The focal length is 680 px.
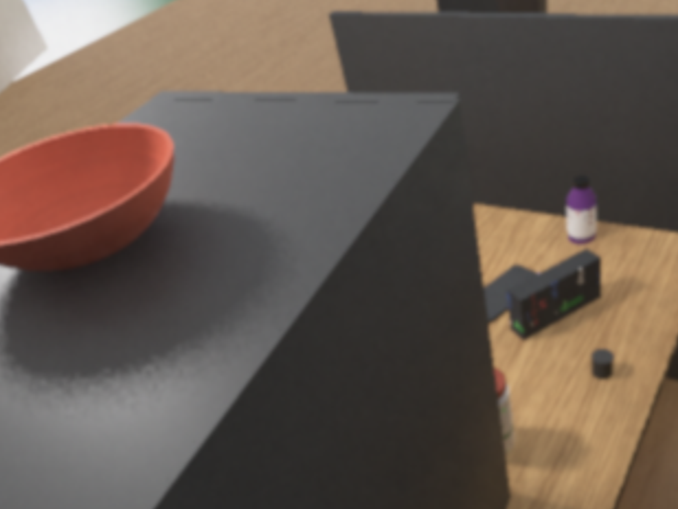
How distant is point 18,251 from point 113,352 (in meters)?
0.09

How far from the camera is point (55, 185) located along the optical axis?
0.55m

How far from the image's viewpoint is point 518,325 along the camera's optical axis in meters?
1.11

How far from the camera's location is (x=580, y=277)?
111.1cm

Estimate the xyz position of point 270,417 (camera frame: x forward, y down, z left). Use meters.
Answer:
(0.368, 0.089, 0.036)

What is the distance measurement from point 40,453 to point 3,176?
25.9 cm

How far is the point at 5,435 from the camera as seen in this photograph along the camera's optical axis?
0.36m

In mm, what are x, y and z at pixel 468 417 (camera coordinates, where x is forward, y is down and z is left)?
(675, 167, -133)

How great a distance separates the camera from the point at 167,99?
0.71 m

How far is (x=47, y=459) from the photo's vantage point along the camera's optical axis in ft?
1.11

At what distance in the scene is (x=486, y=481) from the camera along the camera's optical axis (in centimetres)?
75.7

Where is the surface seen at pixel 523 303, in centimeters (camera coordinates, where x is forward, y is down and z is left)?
(107.7, 8.0, -30.1)

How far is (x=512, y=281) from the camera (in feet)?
4.08

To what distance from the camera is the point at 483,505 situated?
0.76m
